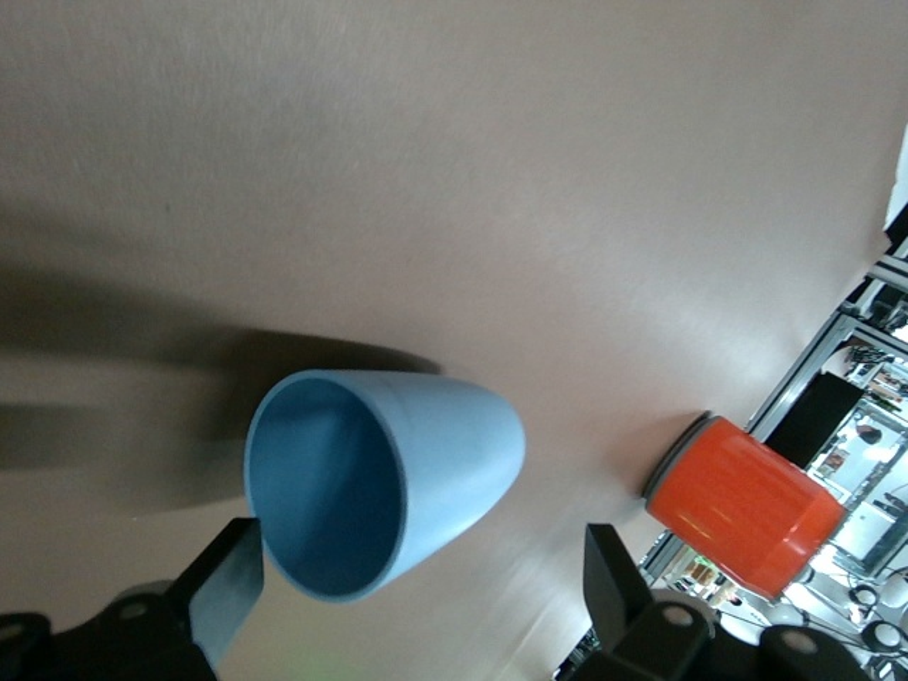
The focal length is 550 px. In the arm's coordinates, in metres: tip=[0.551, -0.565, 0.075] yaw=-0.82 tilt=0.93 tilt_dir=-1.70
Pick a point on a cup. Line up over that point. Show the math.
Cup: at (426, 454)
Where the gripper would land: (404, 532)
Error right in the picture: about 0.020 m
Error up in the picture: about 0.008 m
Picture right, in the arm's axes = (cos(yaw), sin(yaw)) = (cos(-0.82), sin(-0.82)) = (0.682, -0.731)
Picture up, in the arm's axes = (-sin(yaw), cos(yaw)) = (0.731, 0.682)
Move = error right * picture right + error up * picture up = 0.020 * (0.682, -0.731) + 0.008 * (0.731, 0.682) = (0.019, -0.009) m
New position = tip + move = (0.551, -0.565) + (0.019, -0.009) = (0.570, -0.574) m
Length of the move = sqrt(0.019^2 + (-0.009)^2) = 0.021 m
Already lined up (within 0.02 m)? 0.021 >= 0.02, so no
